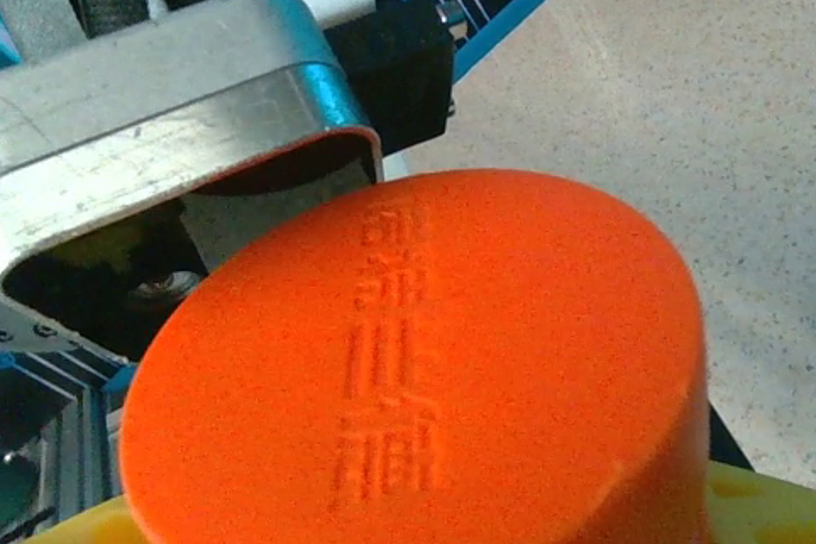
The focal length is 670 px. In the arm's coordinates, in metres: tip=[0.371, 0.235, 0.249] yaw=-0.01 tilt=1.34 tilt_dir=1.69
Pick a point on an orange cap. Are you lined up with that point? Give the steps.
Orange cap: pixel (419, 421)
Where the gripper would land if lowered vertically: (481, 488)
Offset right in the picture ≈ 0.015 m (measured parallel to the ground, though from here the point appears left of the landing spot)
Offset up in the picture ≈ -0.017 m (measured parallel to the ground, though from here the point appears above the landing spot)
Picture right, in the arm's axes = (cos(yaw), sin(yaw)) = (cos(-0.01), sin(-0.01)) = (1.000, -0.010)
Picture up, in the arm's axes = (-sin(yaw), cos(yaw)) = (0.010, 1.000)
Move = offset right · picture right + offset up · picture up = 0.015 · (1.000, -0.010) + (-0.017) · (0.010, 1.000) = (0.015, -0.017) m
Target = tip + move = (0.371, 0.235) + (0.015, -0.017) = (0.386, 0.218) m
Length of the move = √(0.015² + (-0.017)²) = 0.023 m
Lined up (within 0.02 m)? 0.023 ≥ 0.02, so no
